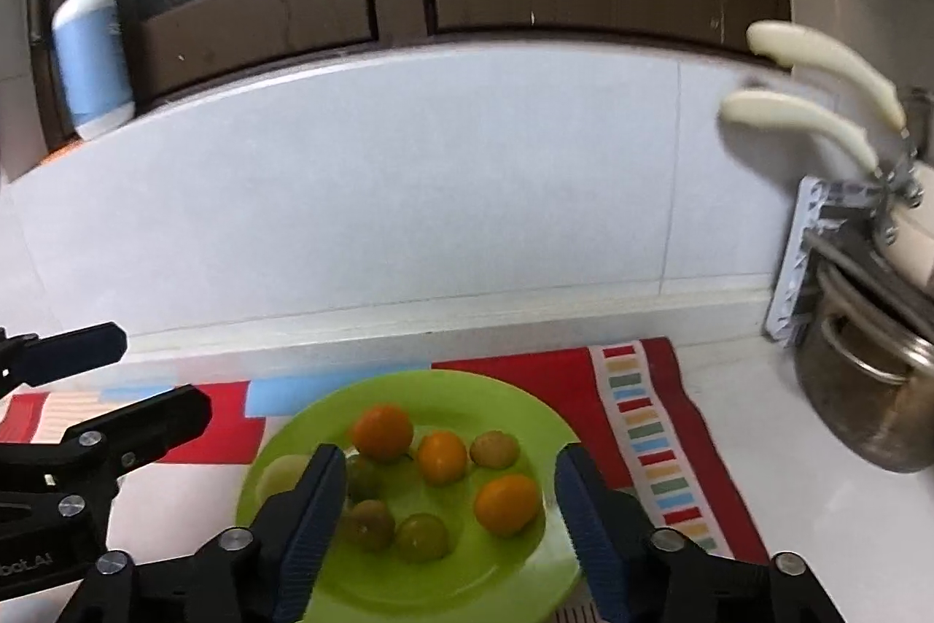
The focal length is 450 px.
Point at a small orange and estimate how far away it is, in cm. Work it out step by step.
Location: (380, 432)
Edges: (371, 458), (395, 405)
Size in the image = √((395 - 371)² + (458 - 405)²) = 58 px
True size ≈ 3.8 cm
Depth = focal length × true size / size in the image = 450 × 3.8 / 58 = 29.5 cm
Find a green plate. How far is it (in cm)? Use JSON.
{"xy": [385, 613], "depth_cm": 19.8}
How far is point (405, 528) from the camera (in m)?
0.22
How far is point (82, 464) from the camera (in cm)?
8.3
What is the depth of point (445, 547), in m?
0.22
